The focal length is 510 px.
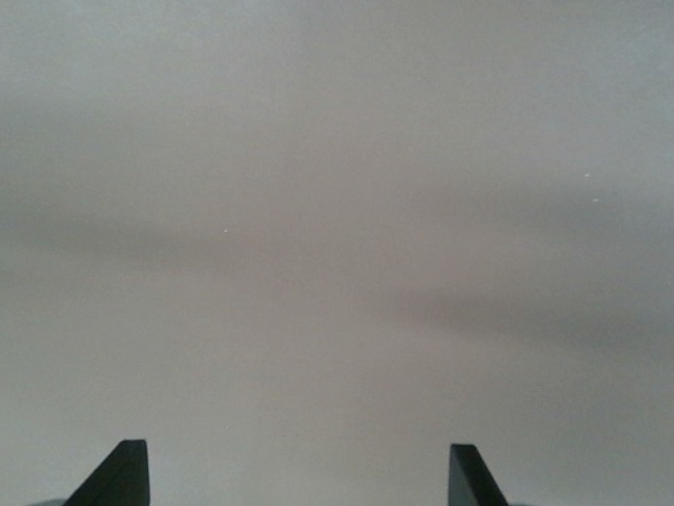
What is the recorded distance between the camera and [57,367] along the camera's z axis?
1.691 ft

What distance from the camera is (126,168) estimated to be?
1.450 ft

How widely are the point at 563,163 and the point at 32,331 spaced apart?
0.516 metres

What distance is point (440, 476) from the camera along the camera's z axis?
0.524 metres

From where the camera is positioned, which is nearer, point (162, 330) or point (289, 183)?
point (289, 183)

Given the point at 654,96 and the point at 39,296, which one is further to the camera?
the point at 39,296

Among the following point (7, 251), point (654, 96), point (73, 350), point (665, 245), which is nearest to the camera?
point (654, 96)

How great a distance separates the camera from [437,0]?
382 mm

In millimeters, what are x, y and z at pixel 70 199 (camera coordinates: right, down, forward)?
(-236, -48, 454)

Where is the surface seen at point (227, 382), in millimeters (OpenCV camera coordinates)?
(-109, 129, 506)

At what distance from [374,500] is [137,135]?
43.3cm

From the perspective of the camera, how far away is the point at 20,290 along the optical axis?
0.489 metres

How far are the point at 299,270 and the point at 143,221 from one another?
5.73 inches

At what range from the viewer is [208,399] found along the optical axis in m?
0.514

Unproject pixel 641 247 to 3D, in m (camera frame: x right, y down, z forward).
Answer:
(0.258, -0.005, 0.431)

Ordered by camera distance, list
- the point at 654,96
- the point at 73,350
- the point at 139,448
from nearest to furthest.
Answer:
the point at 139,448
the point at 654,96
the point at 73,350

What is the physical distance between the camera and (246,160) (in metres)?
0.432

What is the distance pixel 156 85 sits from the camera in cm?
41.7

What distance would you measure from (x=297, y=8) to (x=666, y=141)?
30.5cm

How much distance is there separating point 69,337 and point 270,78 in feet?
1.052

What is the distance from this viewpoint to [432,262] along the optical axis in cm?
44.9

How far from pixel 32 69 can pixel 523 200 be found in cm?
41.8

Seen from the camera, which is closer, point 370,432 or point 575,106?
point 575,106
